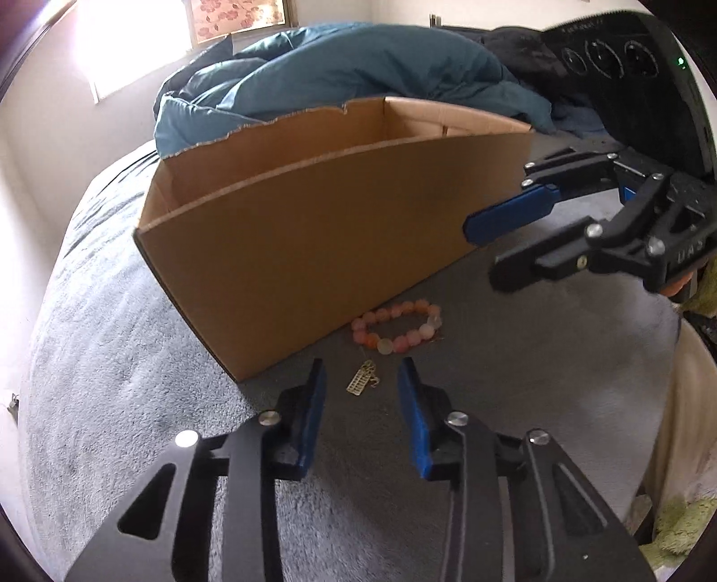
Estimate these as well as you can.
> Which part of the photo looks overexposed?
The window at the upper left
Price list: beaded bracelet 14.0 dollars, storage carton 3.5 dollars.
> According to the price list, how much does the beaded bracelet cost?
14.0 dollars
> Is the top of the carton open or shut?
Open
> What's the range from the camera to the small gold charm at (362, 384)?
Its depth is about 0.15 m.
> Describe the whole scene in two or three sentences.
A brown cardboard box sits on a grey, soft-looking surface, with a pink beaded bracelet and a small gold charm lying in front of it. Black gripper jaws with blue pads reach in from the bottom, and another similar gripper comes in from the right. Behind the box are a rumpled teal cover and a bright window.
